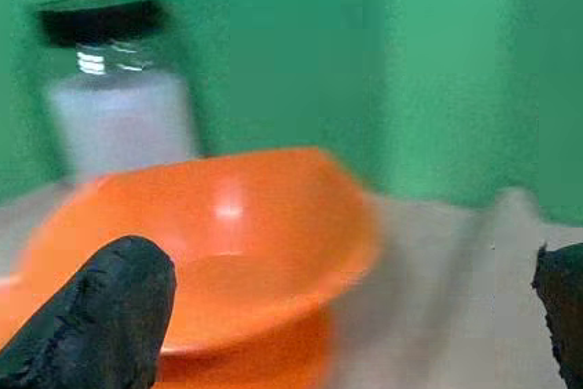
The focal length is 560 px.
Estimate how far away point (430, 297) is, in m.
0.325
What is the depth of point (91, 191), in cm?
34.3
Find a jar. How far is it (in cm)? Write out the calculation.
Position in the image: (117, 100)
Edge pixels: (45, 96), (172, 70)
Apparent size = √((172 − 45)² + (96 − 70)²) = 130 px
True size ≈ 10.3 cm
Distance from the camera = focal length × true size ÷ apparent size = 560 × 10.3 ÷ 130 = 44.4 cm
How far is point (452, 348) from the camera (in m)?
0.287
